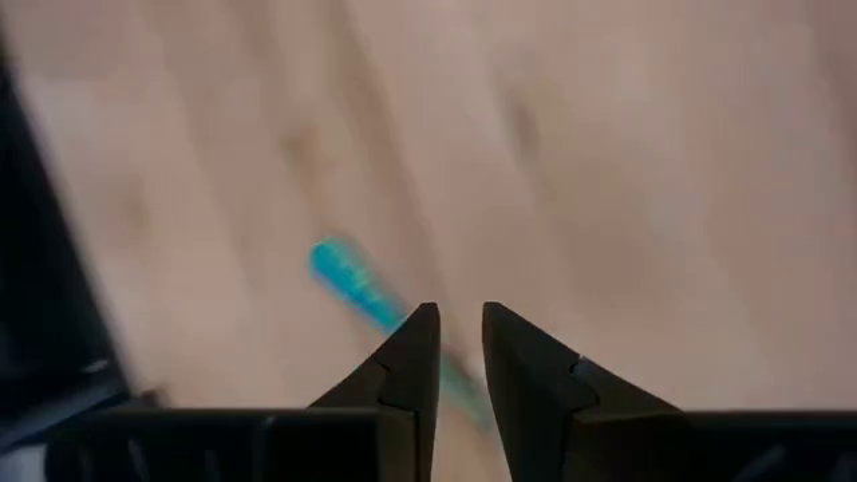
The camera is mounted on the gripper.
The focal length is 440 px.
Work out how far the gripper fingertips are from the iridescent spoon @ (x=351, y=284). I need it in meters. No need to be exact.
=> 0.08 m
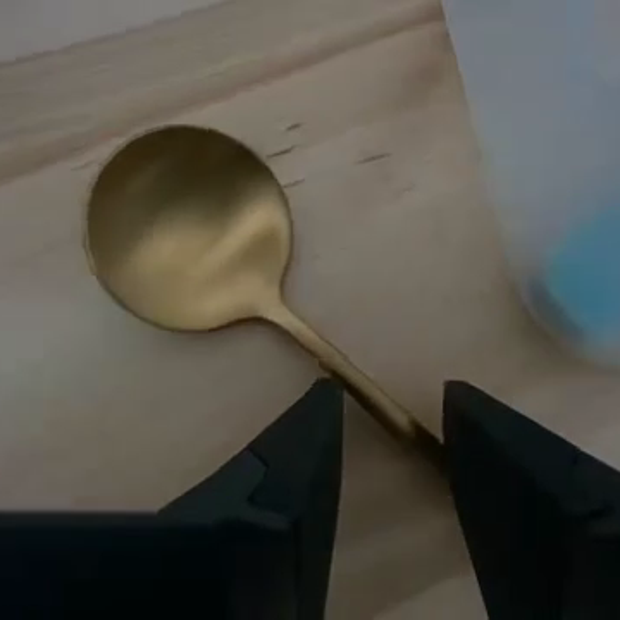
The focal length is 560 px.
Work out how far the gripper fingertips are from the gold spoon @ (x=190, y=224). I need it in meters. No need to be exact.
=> 0.05 m
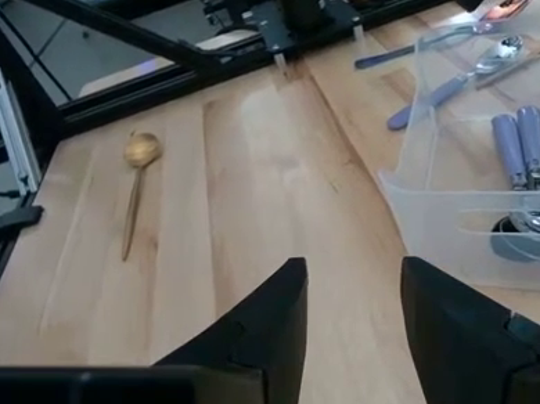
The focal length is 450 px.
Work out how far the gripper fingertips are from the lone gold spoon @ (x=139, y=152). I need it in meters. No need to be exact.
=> 0.42 m
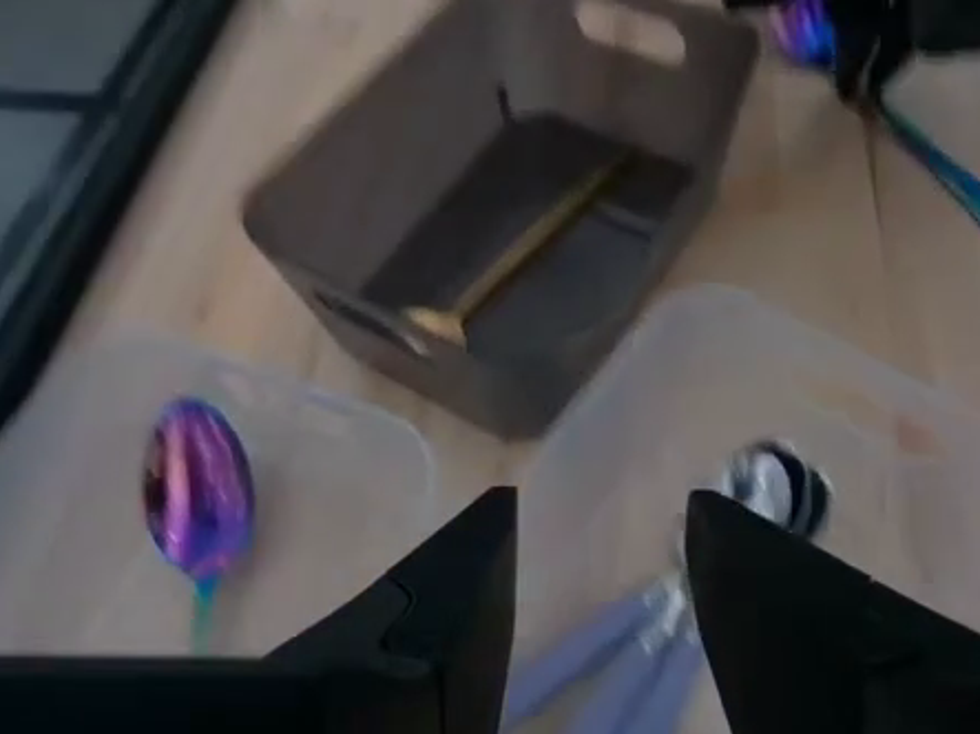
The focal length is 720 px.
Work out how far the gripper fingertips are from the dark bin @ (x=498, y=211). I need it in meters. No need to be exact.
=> 0.28 m
